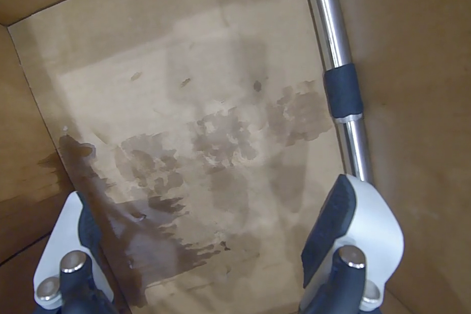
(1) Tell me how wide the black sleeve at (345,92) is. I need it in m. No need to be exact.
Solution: about 0.02m
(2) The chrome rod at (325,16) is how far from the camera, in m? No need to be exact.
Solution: about 0.15m
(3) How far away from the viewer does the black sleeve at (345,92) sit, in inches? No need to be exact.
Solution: about 6in
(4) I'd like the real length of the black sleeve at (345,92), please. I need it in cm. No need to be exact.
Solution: about 3cm
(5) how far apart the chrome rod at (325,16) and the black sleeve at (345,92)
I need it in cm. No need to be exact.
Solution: about 5cm
